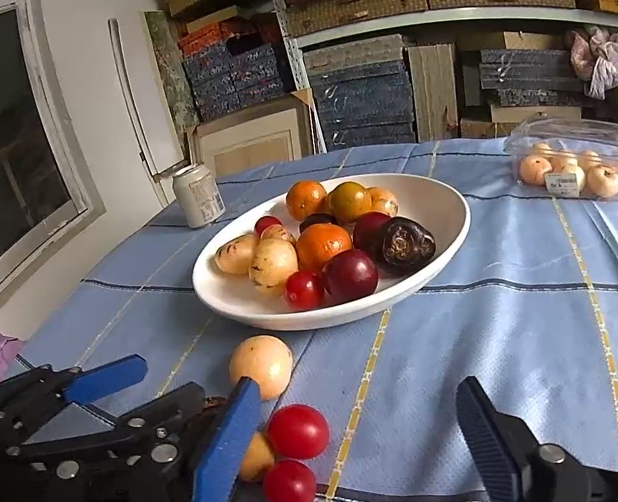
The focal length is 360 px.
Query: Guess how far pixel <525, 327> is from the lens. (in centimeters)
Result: ~19.8 cm
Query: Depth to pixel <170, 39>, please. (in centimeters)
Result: ~146.0 cm
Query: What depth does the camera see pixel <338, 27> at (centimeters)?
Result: ~115.7 cm
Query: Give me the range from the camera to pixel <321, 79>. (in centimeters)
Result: ~132.7 cm
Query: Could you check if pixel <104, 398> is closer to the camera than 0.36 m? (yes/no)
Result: Yes
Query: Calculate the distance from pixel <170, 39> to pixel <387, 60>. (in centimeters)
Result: ~108.3 cm
